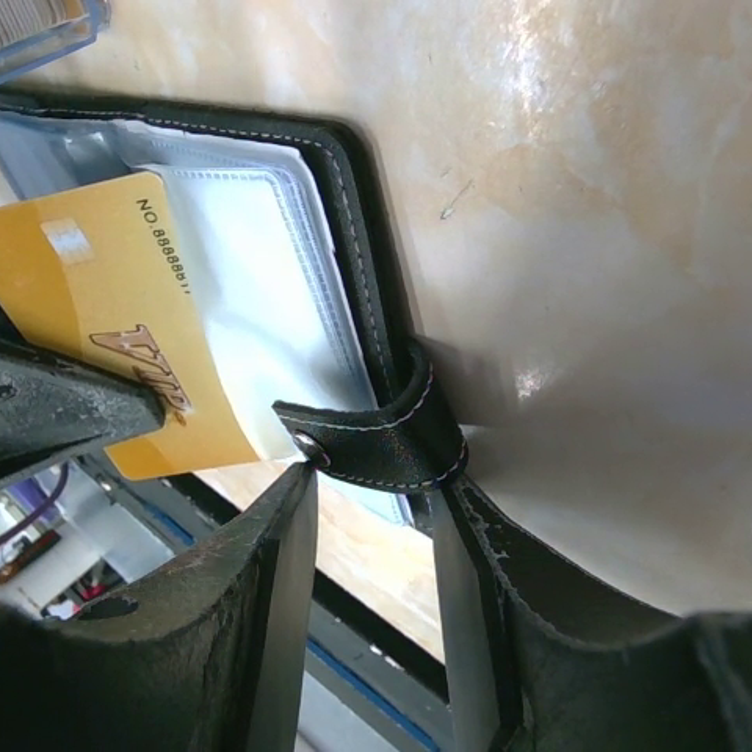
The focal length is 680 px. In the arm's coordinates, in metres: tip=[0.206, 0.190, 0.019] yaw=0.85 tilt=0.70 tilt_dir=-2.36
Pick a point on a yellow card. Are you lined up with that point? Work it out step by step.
Yellow card: at (113, 354)
Where the gripper would land if lowered straight down: (375, 474)
Error right in the picture ~ -0.073 m
Error up in the picture ~ 0.001 m
Picture right, in the arm's axes = (cos(yaw), sin(yaw)) = (cos(0.85), sin(0.85)) = (0.660, 0.751)
Picture up, in the arm's axes = (-sin(yaw), cos(yaw)) = (-0.751, 0.660)
Move = error right * picture right + error up * picture up = -0.073 * (0.660, 0.751) + 0.001 * (-0.751, 0.660) = (-0.049, -0.054) m
Target = tip + move = (0.206, 0.190) + (-0.049, -0.054) = (0.157, 0.136) m
Length of the move = sqrt((-0.049)**2 + (-0.054)**2) = 0.073 m
Lined up (within 0.02 m)? 0.073 >= 0.02, so no
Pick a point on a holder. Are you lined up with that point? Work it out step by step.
Holder: at (365, 234)
Where the gripper would land if lowered straight down: (375, 474)
Error right in the picture ~ -0.005 m
Error up in the picture ~ 0.058 m
Picture right, in the arm's axes = (cos(yaw), sin(yaw)) = (cos(0.85), sin(0.85)) = (0.660, 0.751)
Picture up, in the arm's axes = (-sin(yaw), cos(yaw)) = (-0.751, 0.660)
Move = error right * picture right + error up * picture up = -0.005 * (0.660, 0.751) + 0.058 * (-0.751, 0.660) = (-0.047, 0.035) m
Target = tip + move = (0.206, 0.190) + (-0.047, 0.035) = (0.159, 0.225) m
Length of the move = sqrt((-0.047)**2 + 0.035**2) = 0.059 m
Lined up (within 0.02 m)? 0.059 >= 0.02, so no
